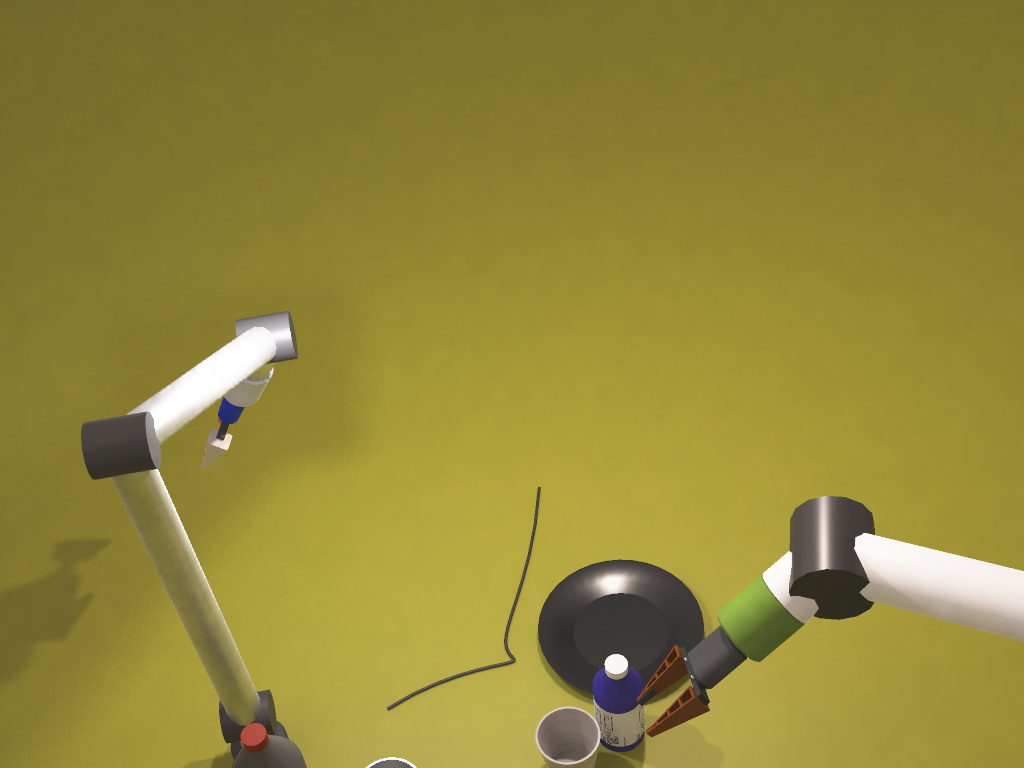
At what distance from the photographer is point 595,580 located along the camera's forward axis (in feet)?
7.090

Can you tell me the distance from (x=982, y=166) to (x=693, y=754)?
1384 millimetres

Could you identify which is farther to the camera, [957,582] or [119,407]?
[119,407]

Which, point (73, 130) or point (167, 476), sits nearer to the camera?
point (167, 476)

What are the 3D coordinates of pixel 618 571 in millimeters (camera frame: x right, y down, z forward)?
(159, 280, 2166)

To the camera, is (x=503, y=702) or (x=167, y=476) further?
(x=167, y=476)

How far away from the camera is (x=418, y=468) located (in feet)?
7.747

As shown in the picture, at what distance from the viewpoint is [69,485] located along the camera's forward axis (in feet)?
7.881

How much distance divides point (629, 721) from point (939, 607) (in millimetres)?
558

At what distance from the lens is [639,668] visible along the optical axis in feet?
6.753

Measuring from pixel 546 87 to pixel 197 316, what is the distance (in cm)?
92.0

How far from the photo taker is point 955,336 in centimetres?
246.2

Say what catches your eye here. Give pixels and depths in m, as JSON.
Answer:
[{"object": "cup", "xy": [568, 738], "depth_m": 1.967}]

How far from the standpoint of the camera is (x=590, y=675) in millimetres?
2050

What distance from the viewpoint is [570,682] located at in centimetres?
203.6

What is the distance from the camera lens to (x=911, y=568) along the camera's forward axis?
1508mm

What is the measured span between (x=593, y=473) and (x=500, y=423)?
0.193m

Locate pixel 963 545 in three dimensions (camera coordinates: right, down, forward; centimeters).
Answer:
(67.3, 24.1, 216.2)
